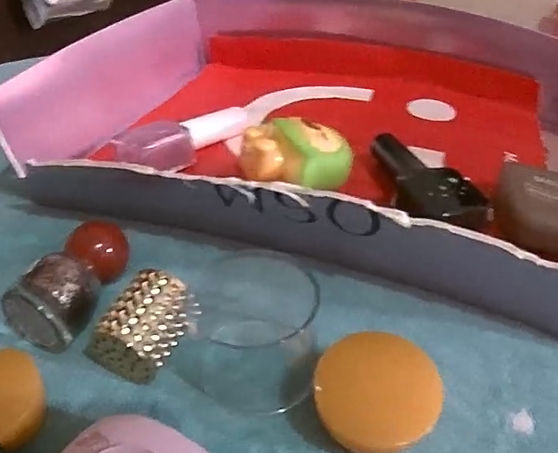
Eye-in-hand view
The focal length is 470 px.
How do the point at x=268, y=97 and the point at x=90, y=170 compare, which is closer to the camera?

point at x=90, y=170

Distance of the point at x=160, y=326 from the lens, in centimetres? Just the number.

13.7

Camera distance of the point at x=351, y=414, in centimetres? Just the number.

11.5

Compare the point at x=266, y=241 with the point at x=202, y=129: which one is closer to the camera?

point at x=266, y=241

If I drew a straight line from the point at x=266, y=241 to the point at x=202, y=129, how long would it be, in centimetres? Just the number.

9.2

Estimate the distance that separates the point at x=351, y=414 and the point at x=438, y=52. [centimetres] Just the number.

28.3

